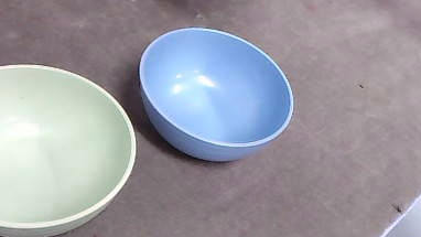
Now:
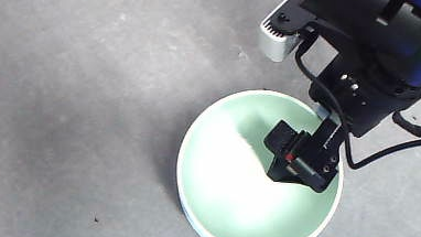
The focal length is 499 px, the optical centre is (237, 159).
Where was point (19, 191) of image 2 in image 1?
out of view
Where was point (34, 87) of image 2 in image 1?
out of view
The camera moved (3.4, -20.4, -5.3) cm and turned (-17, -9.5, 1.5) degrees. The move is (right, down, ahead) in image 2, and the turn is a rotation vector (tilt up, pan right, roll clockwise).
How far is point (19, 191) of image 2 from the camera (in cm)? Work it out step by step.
In image 1: out of view, so can't triangulate
Estimated depth ≈ 45.9 cm
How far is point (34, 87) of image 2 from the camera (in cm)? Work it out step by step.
In image 1: out of view, so can't triangulate
Estimated depth ≈ 49.4 cm
